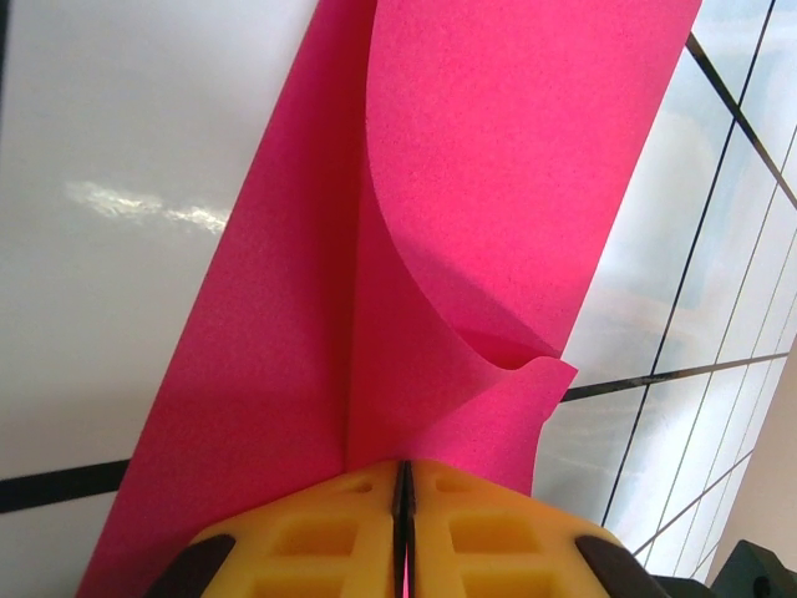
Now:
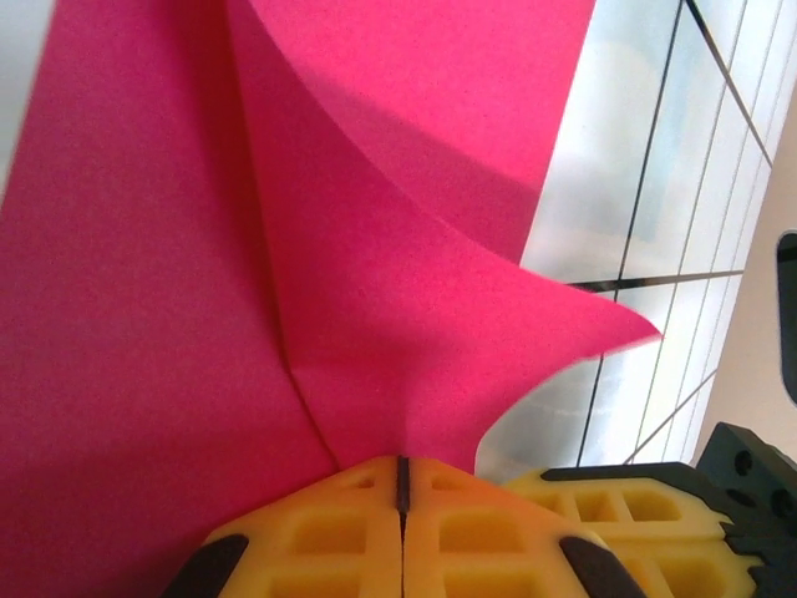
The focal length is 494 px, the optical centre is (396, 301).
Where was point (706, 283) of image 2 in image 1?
[745, 369]
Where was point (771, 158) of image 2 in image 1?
out of view
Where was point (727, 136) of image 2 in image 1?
[775, 234]
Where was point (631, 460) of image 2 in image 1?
[651, 544]
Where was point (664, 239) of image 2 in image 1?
[701, 334]
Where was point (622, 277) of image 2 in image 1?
[654, 372]
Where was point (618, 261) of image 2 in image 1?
[651, 358]
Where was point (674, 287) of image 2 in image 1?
[709, 375]
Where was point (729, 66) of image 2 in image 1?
[781, 168]
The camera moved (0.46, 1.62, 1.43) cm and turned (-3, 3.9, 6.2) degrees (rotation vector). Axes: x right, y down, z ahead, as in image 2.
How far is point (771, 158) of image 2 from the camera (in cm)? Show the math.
Match in image 1: out of view, so can't triangulate
Depth ~ 43.9 cm
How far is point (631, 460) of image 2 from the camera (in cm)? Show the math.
Match in image 1: (651, 544)
Lens distortion: small
Without the rotation = (651, 544) rotated by (3, -3.9, -6.2) degrees = (627, 480)
Parallax in y = 480 - 460 = 20 px
Pixels from centre = 480 - 301 = 179 px
Depth = (focal length * move down - pixels from centre * move ahead) / parallax = (494 * 1.62 - 179 * 1.43) / 20 = (800.28 - 255.97) / 20 = 544.31 / 20 = 27.2 cm
